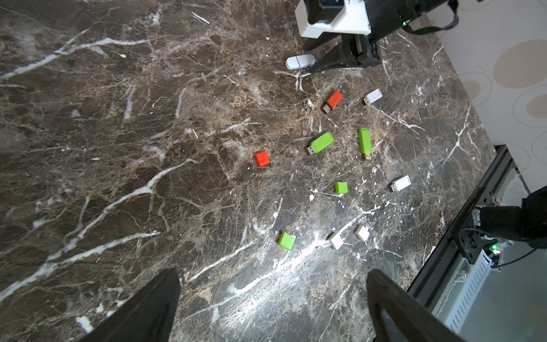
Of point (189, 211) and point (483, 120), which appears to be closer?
point (189, 211)

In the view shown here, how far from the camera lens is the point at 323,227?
0.950 ft

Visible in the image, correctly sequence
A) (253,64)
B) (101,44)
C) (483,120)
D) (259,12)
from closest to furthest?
(101,44) < (253,64) < (259,12) < (483,120)

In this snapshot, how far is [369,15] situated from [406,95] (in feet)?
0.886

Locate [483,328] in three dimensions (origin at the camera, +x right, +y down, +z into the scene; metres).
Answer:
(0.422, 0.292, 0.379)

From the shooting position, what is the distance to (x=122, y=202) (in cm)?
20.4

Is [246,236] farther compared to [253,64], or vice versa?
[253,64]

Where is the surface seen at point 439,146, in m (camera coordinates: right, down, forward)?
(0.389, -0.054, 0.442)

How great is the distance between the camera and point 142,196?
0.694 ft

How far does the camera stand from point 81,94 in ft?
0.681

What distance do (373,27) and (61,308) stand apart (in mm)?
432

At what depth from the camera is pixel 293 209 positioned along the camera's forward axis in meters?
0.276

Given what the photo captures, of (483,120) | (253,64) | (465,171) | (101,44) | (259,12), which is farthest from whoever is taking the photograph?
(483,120)

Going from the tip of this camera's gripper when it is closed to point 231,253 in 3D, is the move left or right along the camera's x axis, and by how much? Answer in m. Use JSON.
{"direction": "left", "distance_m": 0.048}

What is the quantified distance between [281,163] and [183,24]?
0.749 feet

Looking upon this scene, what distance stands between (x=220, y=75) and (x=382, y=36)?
0.222 meters

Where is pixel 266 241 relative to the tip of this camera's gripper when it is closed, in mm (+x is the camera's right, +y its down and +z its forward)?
(-6, 36, 158)

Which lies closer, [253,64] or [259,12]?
[253,64]

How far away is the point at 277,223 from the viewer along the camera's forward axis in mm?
264

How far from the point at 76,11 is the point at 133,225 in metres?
0.240

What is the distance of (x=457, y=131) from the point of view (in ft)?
1.593

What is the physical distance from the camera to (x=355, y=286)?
0.957ft

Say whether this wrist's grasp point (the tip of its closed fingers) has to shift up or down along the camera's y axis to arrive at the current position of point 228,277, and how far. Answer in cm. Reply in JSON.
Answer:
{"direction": "down", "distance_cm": 6.8}

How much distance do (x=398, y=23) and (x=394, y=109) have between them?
0.210 m

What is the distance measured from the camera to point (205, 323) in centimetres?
21.2

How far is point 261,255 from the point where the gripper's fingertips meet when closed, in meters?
0.161

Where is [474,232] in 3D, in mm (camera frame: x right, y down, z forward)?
(433, 121, 406)
